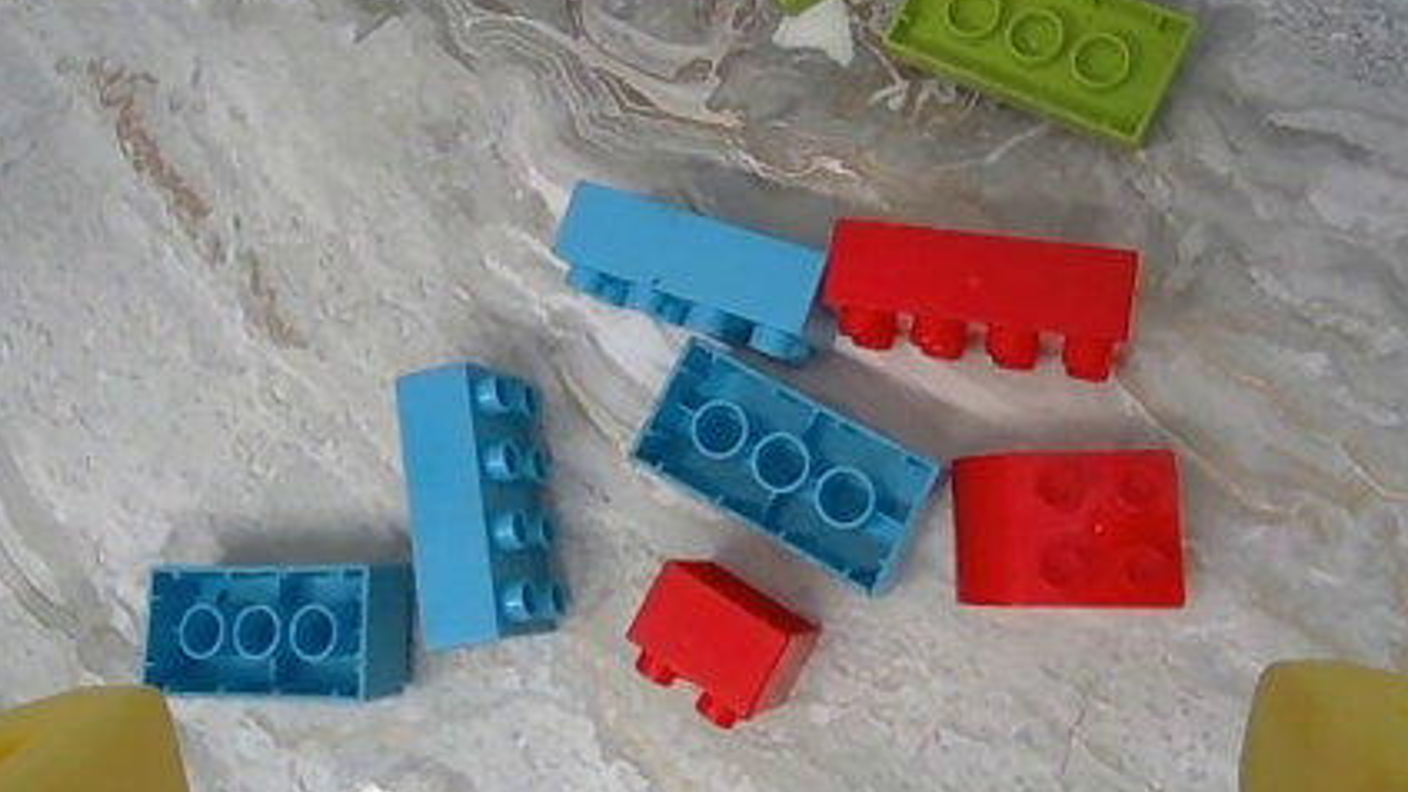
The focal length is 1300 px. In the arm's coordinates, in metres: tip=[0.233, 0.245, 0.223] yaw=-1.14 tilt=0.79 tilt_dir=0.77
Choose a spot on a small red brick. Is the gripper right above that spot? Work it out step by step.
Small red brick: at (723, 637)
Where the gripper would land: (1011, 666)
Offset right in the picture: about -0.055 m
Offset up in the picture: about 0.007 m
Picture right, in the arm's axes = (cos(yaw), sin(yaw)) = (cos(-1.14), sin(-1.14)) = (0.418, -0.909)
Picture up, in the arm's axes = (-sin(yaw), cos(yaw)) = (0.909, 0.418)
Move = offset right * picture right + offset up * picture up = -0.055 * (0.418, -0.909) + 0.007 * (0.909, 0.418) = (-0.017, 0.053) m
New position = tip + move = (0.233, 0.245) + (-0.017, 0.053) = (0.216, 0.298) m
Distance to move = sqrt((-0.017)^2 + 0.053^2) = 0.056 m
Lined up (within 0.02 m)? 0.056 >= 0.02, so no
